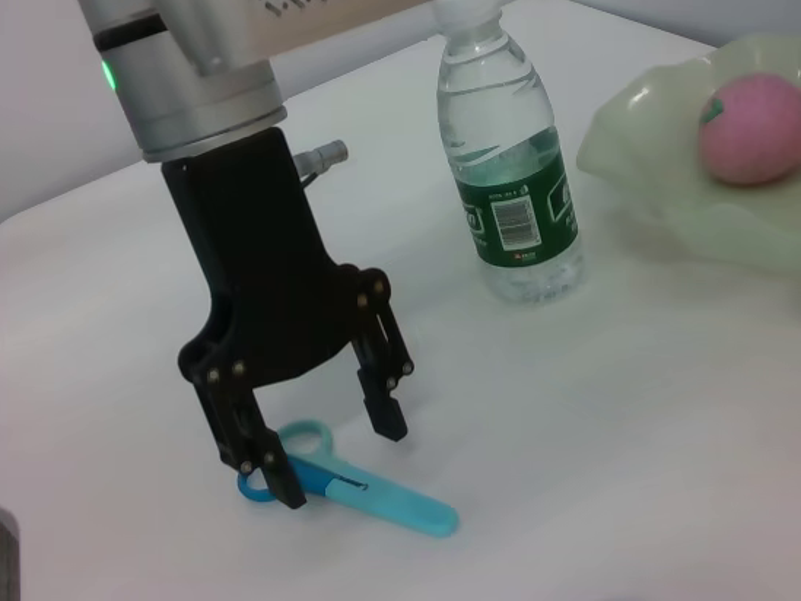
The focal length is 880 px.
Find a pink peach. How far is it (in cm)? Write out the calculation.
Pixel: (755, 126)
Edges: (756, 73), (756, 184)
Span in the image = 184 - 73 = 111 px
Physical span ≈ 6.6 cm
Distance = focal length · physical span / span in the image = 880 · 6.6 / 111 = 52.3 cm
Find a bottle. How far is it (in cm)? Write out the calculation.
Pixel: (509, 150)
Edges: (443, 150), (554, 126)
Span in the image = √((554 - 443)² + (150 - 126)²) = 114 px
Physical span ≈ 5.9 cm
Distance = focal length · physical span / span in the image = 880 · 5.9 / 114 = 45.5 cm
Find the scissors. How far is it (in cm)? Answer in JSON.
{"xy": [384, 502], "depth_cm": 40.1}
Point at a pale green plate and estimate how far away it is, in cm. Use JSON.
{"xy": [660, 199], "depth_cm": 53.5}
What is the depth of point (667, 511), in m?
0.363
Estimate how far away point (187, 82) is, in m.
0.308
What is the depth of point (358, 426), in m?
0.457
